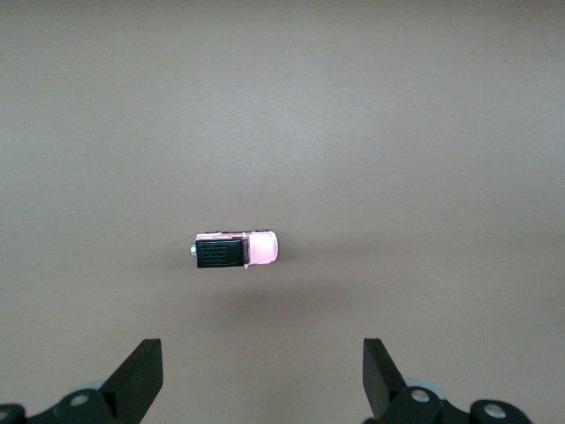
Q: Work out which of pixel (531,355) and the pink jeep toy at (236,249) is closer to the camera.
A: the pink jeep toy at (236,249)
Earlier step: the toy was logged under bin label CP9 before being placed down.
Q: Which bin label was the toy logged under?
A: The toy was logged under bin label CP9.
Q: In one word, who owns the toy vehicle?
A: Unknown
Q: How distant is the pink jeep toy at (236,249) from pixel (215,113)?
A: 21.4 centimeters
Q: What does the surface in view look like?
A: A plain, smooth greyish-beige surface
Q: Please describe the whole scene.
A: A small pink toy vehicle with a black top sits alone on a plain greyish surface. Two black gripper fingers reach in from the bottom left and bottom right corners. Nothing else is on the surface.
